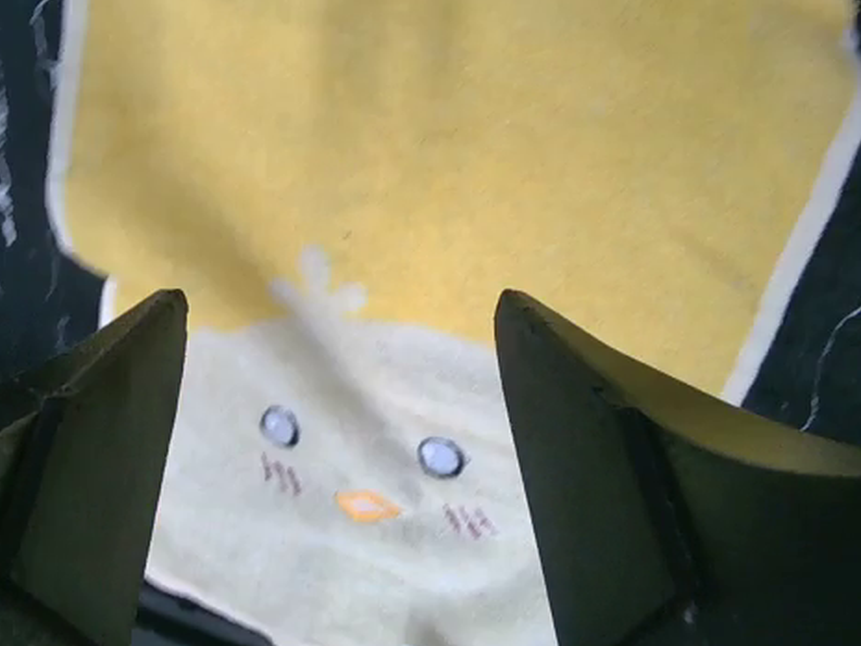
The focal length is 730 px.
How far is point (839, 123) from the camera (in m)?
0.195
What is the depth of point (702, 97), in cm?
20.5
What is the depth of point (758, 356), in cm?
22.4
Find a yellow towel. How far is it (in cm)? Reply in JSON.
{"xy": [432, 36], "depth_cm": 22.5}
